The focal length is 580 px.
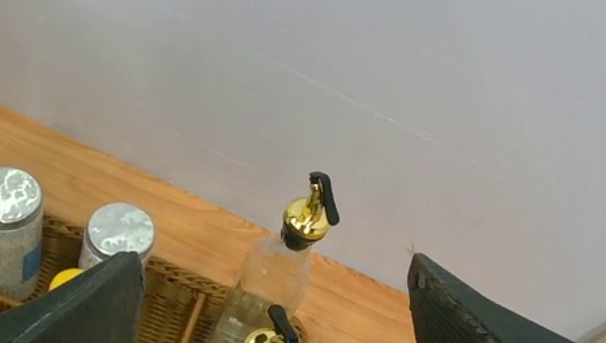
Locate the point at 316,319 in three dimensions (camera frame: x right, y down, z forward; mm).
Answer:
(16, 180, 699)

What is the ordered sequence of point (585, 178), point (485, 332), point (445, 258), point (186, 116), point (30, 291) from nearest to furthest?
point (485, 332), point (30, 291), point (585, 178), point (186, 116), point (445, 258)

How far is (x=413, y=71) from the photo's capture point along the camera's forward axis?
1.881ft

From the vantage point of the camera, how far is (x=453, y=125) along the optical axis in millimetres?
601

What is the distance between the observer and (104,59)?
2.121 ft

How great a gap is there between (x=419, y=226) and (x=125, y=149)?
37.9 cm

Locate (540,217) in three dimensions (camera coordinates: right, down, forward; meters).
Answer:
(0.267, 0.052, 0.650)

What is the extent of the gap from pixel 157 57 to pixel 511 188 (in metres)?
0.411

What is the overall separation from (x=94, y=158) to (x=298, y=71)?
0.302m

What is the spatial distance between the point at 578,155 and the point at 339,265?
326 millimetres

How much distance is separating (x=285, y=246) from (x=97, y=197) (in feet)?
1.131

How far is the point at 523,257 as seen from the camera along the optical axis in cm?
69.4

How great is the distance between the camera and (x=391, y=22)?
54.6cm

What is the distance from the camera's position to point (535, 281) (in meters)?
0.713

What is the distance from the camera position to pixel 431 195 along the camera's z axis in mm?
666

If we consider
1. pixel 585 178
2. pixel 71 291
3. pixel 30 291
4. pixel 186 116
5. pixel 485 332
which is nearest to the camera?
pixel 485 332

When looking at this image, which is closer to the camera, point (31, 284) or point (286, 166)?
point (31, 284)

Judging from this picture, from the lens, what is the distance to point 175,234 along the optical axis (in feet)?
2.291

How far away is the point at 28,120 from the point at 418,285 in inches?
27.90

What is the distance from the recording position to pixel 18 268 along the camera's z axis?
0.511 m

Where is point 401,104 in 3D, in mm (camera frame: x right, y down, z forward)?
(101, -69, 600)

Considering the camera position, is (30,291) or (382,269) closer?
(30,291)

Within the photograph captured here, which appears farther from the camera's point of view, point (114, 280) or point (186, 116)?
point (186, 116)
